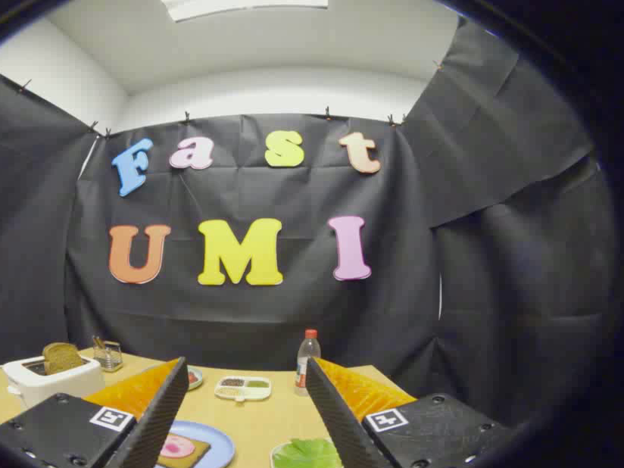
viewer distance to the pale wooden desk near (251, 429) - 0.34 meters
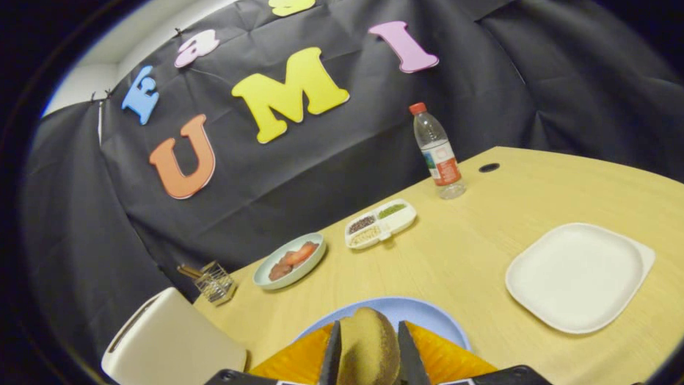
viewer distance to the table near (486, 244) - 0.28 meters
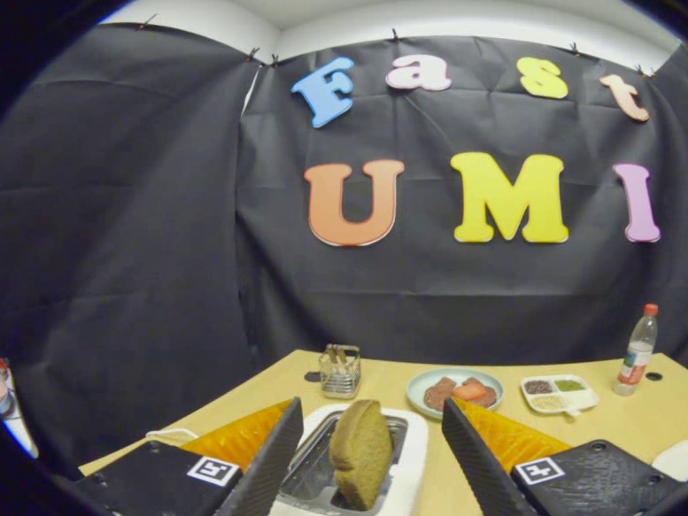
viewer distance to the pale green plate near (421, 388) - 0.51 meters
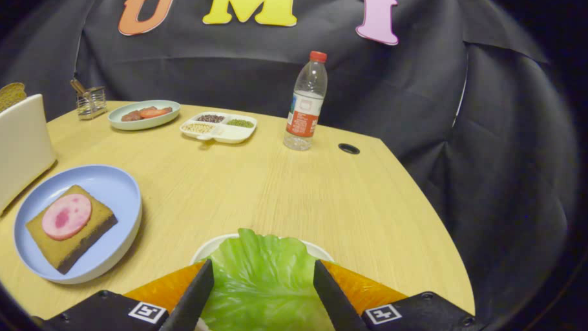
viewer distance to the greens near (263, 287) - 0.13 meters
